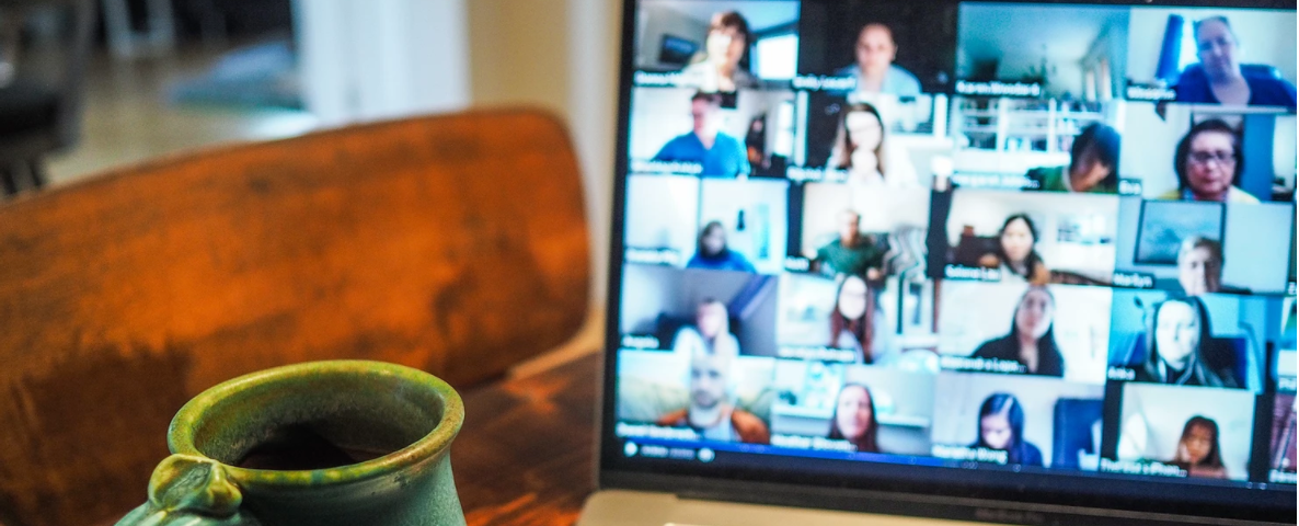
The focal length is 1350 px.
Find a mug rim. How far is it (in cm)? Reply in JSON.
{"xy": [329, 475], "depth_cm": 39.5}
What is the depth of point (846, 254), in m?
0.545
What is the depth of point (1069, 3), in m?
0.520
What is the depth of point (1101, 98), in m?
0.522
